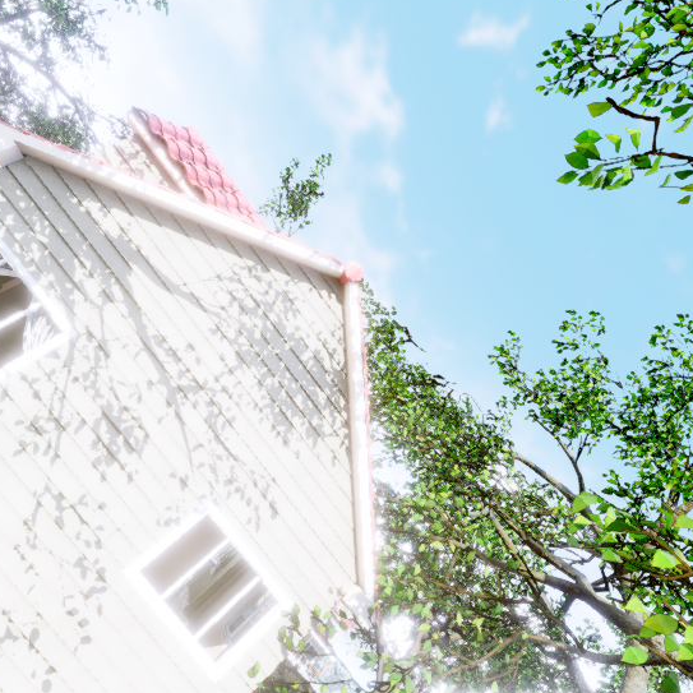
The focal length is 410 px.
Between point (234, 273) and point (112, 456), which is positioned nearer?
point (112, 456)

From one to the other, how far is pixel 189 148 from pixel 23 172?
2.69 metres

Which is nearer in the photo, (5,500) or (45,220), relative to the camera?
(5,500)

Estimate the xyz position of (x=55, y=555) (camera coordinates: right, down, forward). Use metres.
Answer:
(-3.77, 2.70, 4.95)

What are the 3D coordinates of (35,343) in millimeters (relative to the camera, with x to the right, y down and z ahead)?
(-4332, -28, 5480)

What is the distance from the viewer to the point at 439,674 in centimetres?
415

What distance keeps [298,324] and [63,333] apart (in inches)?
133

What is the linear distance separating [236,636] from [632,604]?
42.6 feet

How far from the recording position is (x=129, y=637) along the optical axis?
5.06m

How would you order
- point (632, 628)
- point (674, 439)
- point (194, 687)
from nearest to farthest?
1. point (194, 687)
2. point (632, 628)
3. point (674, 439)

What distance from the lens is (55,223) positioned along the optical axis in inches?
227

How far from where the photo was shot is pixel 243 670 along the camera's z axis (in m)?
5.45

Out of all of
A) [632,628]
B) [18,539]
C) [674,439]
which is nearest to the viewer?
[18,539]

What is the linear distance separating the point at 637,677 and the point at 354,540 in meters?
13.8

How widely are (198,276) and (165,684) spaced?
5750 mm

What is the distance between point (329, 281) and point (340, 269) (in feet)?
1.00

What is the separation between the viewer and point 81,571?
5.02 m

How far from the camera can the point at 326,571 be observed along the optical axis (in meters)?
6.15

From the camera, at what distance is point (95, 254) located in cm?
590

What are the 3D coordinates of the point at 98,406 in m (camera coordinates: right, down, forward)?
(-3.47, 0.84, 5.51)

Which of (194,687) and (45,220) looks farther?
(45,220)

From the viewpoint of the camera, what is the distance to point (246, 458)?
607 cm

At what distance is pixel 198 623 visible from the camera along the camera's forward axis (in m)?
8.26
